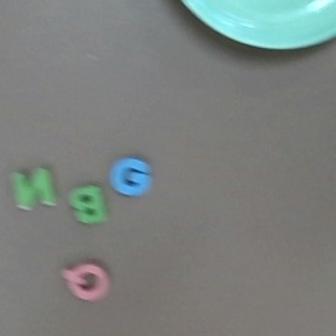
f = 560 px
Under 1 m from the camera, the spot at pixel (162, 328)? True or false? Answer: True.
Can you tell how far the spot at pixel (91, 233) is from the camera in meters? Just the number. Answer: 0.487
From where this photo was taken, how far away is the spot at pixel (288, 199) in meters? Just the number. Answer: 0.504
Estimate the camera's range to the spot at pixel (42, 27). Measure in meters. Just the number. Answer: 0.462
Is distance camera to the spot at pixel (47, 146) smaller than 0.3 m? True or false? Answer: False.
